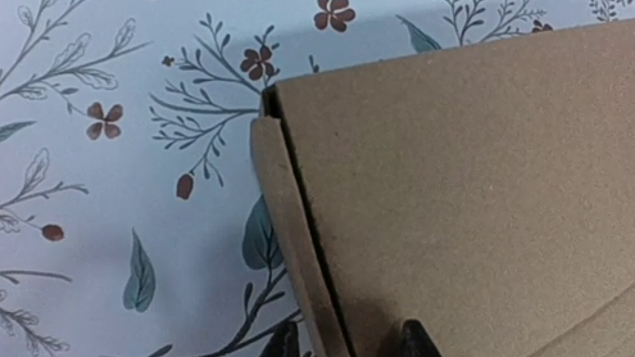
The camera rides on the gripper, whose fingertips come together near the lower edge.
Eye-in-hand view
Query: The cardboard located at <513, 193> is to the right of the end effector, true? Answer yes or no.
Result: Yes
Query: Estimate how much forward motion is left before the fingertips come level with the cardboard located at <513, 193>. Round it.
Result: Approximately 3 cm
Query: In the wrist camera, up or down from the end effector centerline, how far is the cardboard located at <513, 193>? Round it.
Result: Up 2 cm
